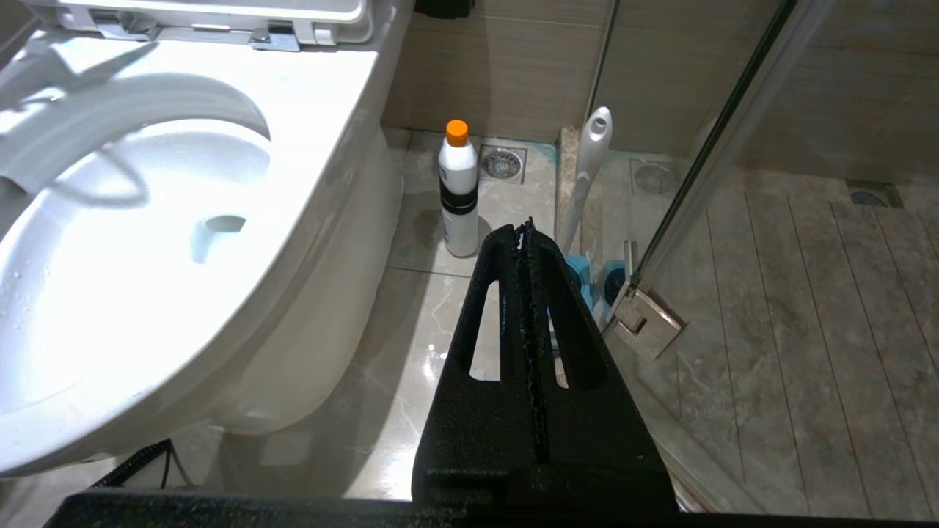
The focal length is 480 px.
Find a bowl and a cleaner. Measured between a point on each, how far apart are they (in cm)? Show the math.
Bowl: pixel (132, 241), depth ~ 59.3 cm
Cleaner: pixel (458, 193), depth ~ 74.9 cm
Gap in the image plane ~ 41.5 cm
Depth gap = 74.9 - 59.3 = 15.6 cm
Total distance = sqrt(gap in the image plane**2 + depth gap**2) = sqrt(41.5**2 + 15.6**2) = 44.3 cm
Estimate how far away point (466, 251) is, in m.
0.88
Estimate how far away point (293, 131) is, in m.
0.49
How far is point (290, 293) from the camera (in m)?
0.46
